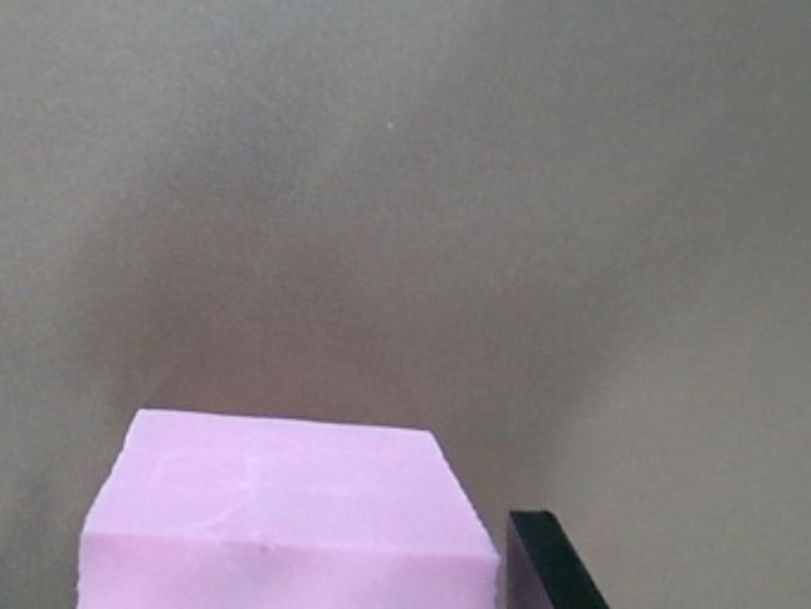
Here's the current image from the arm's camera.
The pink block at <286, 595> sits 33 mm from the gripper's fingertips.
